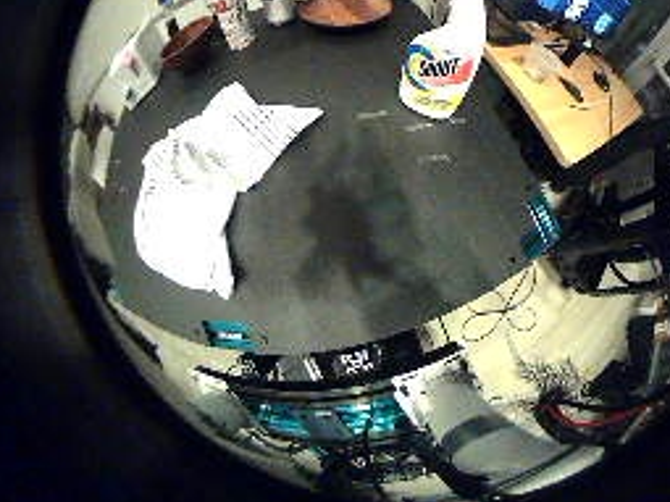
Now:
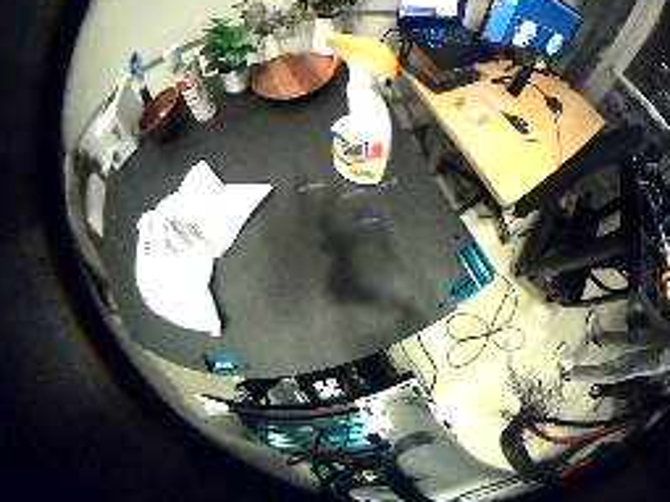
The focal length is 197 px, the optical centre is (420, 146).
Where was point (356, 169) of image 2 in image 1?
[429, 96]
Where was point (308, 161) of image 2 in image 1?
[364, 92]
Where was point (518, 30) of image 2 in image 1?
[572, 2]
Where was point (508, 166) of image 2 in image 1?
[567, 128]
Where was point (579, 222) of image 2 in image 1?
[604, 210]
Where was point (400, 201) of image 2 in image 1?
[473, 139]
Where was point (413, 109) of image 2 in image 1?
hidden
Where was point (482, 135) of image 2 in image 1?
[542, 93]
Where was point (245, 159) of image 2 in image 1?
[287, 87]
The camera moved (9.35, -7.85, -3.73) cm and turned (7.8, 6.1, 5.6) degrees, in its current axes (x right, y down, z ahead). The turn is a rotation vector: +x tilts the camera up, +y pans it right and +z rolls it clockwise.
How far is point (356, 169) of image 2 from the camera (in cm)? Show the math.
In image 1: (429, 96)
Lens distortion: small
Corrected for the turn = (429, 96) rotated by (-7.8, -6.1, -5.6) degrees = (405, 124)
Disparity in x = 405 − 356 = 49 px
Pixels from centre = 405 − 420 = -15 px
Depth = (focal length × move right − pixels from centre × move ahead) / disparity = (197 × 9.35 − (-15) × (-3.73)) / 49 = (1841.95 − 55.95) / 49 = 1786 / 49 = 36.4 cm
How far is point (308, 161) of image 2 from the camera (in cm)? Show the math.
In image 1: (364, 92)
Lens distortion: too large to triangulate
Depth ≈ 39.8 cm
